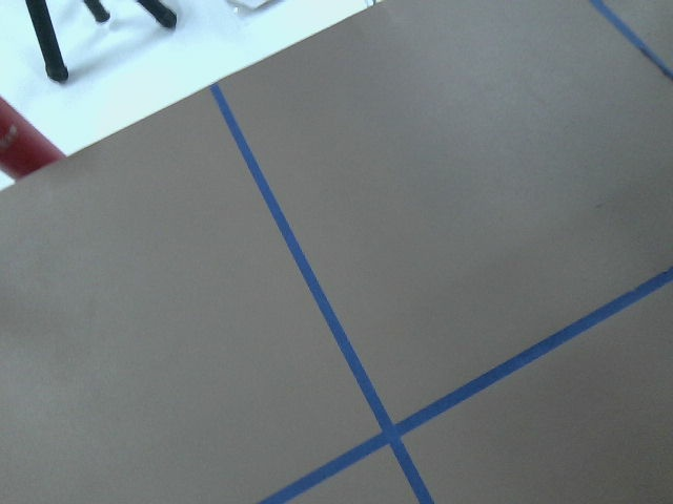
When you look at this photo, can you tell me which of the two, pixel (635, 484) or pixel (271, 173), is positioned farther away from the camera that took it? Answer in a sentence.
Pixel (271, 173) is farther.
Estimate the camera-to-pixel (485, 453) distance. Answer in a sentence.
That's 380 mm.
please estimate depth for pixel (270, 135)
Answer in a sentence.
Pixel (270, 135) sits about 508 mm away.
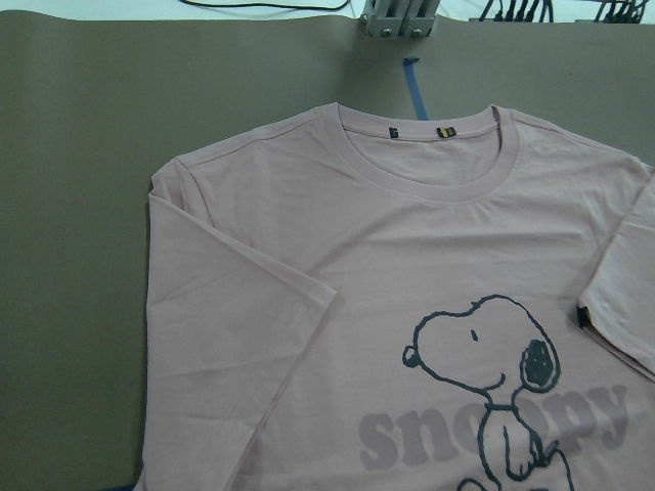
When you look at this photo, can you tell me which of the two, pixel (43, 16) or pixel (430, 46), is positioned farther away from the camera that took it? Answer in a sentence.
Pixel (430, 46) is farther.
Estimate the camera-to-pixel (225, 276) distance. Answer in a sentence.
That's 351 mm.
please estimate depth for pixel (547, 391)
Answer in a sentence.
Pixel (547, 391) sits about 352 mm away.
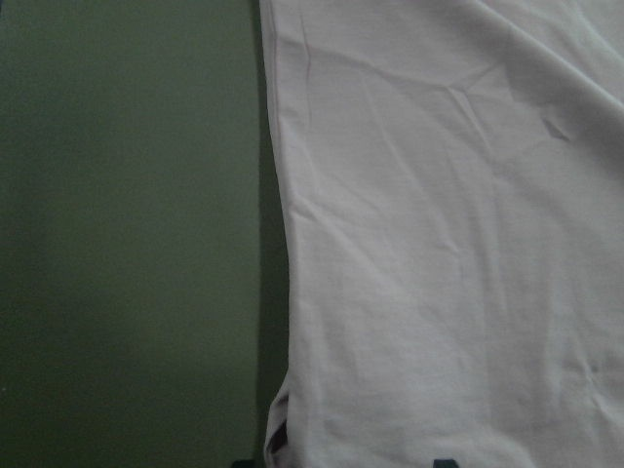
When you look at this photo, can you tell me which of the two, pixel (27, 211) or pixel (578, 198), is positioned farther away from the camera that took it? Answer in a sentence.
Pixel (578, 198) is farther.
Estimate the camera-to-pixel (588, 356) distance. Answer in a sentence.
That's 196 mm.
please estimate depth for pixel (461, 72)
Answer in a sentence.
Pixel (461, 72) sits about 219 mm away.
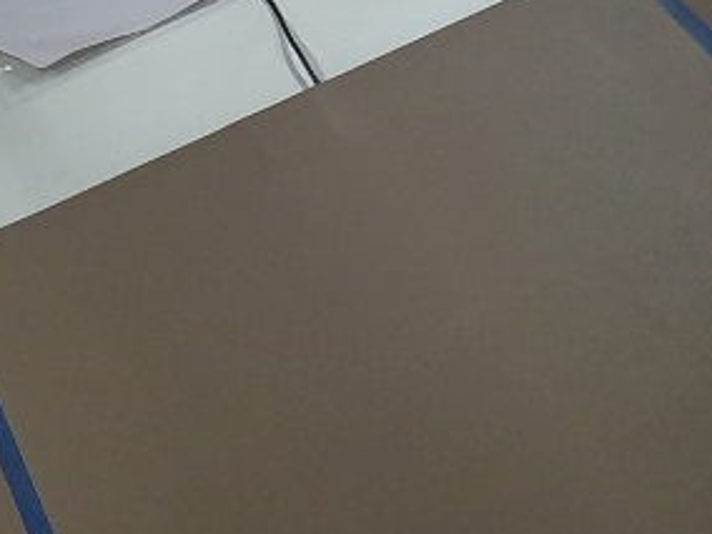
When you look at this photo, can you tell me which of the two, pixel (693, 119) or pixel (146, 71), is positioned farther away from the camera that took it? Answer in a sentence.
Pixel (146, 71) is farther.
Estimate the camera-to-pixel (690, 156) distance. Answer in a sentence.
That's 575 mm.
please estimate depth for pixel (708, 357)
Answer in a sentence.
Pixel (708, 357) sits about 516 mm away.
